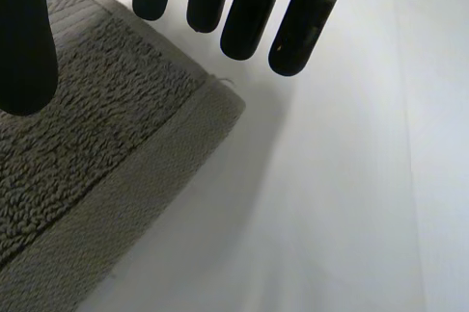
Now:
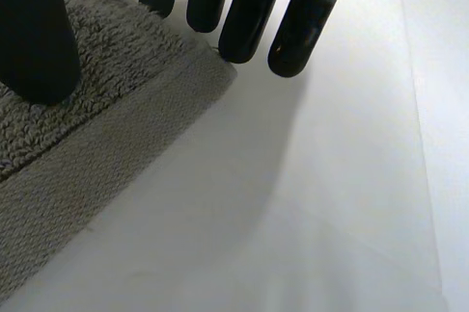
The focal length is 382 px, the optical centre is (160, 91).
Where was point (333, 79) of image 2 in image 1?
[329, 115]
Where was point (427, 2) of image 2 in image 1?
[422, 33]
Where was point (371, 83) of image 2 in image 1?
[365, 118]
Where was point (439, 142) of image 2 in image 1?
[427, 177]
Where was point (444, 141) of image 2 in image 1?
[432, 176]
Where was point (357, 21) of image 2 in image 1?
[354, 55]
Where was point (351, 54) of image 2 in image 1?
[347, 89]
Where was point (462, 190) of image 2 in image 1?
[447, 225]
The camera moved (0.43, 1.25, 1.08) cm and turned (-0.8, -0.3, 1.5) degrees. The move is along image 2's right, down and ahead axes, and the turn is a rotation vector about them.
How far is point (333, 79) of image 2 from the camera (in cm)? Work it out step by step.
Match in image 1: (329, 115)
Lens distortion: small
Without the rotation = (329, 115) rotated by (0.8, 0.3, -1.5) degrees = (332, 105)
Disparity in y = 105 - 79 = 26 px
Pixels from centre = 105 - 91 = 14 px
Depth = (focal length * move down - pixels from centre * move ahead) / disparity = (382 * 1.25 - 14 * 1.08) / 26 = (477.5 - 15.12) / 26 = 462.38 / 26 = 17.8 cm
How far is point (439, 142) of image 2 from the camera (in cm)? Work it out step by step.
Match in image 1: (427, 177)
Lens distortion: small
Without the rotation = (427, 177) rotated by (0.8, 0.3, -1.5) degrees = (431, 165)
Disparity in y = 165 - 142 = 23 px
Pixels from centre = 165 - 91 = 74 px
Depth = (focal length * move down - pixels from centre * move ahead) / disparity = (382 * 1.25 - 74 * 1.08) / 23 = (477.5 - 79.92) / 23 = 397.58 / 23 = 17.3 cm
